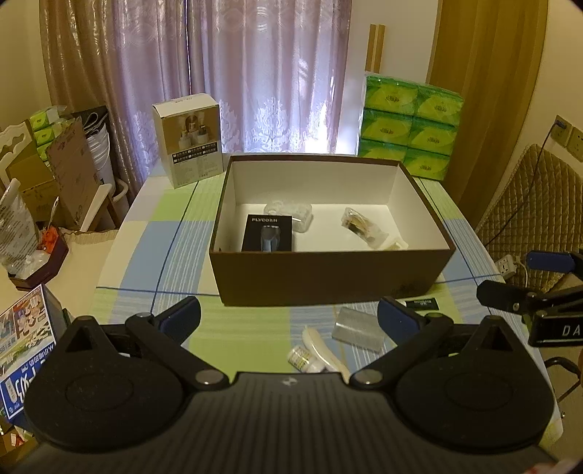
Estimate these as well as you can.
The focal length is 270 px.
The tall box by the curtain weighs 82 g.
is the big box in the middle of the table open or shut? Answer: It's open at the top.
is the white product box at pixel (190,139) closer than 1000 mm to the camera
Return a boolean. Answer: true
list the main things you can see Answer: open cardboard box, stacked green packs, tall product box, plastic packets, curtains, black gripper
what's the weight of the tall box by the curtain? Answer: The tall box by the curtain weighs 82 g.
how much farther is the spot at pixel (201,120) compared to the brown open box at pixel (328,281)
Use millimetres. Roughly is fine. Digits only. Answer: 168
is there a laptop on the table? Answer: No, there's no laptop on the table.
